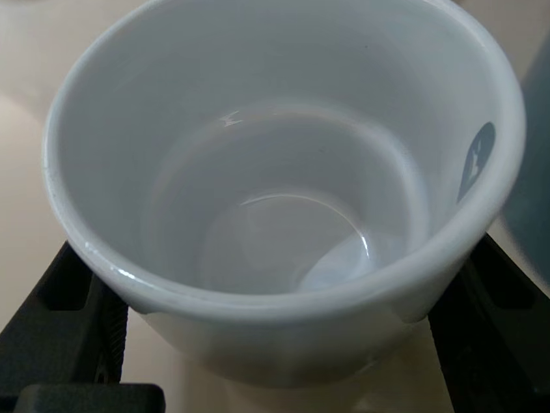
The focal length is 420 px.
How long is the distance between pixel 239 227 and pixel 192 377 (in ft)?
0.164

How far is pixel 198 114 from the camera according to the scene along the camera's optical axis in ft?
0.366

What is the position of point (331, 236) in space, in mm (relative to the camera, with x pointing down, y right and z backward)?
(9, 16, -125)

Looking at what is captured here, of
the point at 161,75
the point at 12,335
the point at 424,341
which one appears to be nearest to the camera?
the point at 12,335

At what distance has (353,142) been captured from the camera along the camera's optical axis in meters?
0.116

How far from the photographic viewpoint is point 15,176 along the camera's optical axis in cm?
18.5

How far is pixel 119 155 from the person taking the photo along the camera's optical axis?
96 millimetres

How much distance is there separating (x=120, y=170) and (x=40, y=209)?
0.328 ft

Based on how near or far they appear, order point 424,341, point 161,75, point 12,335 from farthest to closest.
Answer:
1. point 424,341
2. point 161,75
3. point 12,335

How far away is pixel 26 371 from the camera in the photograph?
6.2 centimetres

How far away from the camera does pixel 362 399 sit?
0.124 metres

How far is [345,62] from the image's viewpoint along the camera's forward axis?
0.347 feet

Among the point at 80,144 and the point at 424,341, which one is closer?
the point at 80,144

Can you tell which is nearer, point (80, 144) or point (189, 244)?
point (80, 144)

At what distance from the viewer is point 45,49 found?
233 millimetres

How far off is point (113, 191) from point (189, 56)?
0.126ft

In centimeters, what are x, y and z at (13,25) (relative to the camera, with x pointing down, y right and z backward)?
(-11.4, -16.4, -25.1)

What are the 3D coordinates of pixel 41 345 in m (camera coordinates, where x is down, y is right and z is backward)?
(0.023, -0.038, -0.066)

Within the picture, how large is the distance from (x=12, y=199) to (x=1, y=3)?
17.5 cm

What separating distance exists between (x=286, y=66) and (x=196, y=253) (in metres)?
0.057

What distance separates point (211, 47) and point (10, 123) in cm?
15.5

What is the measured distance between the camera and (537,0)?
0.200 metres

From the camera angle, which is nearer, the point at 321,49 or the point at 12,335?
the point at 12,335
